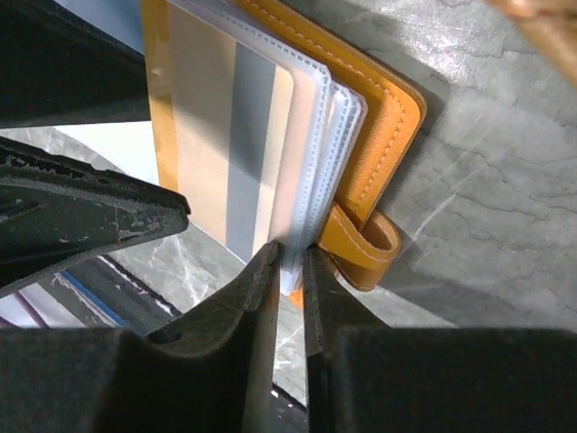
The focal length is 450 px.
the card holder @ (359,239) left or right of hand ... right
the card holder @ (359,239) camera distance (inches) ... 5
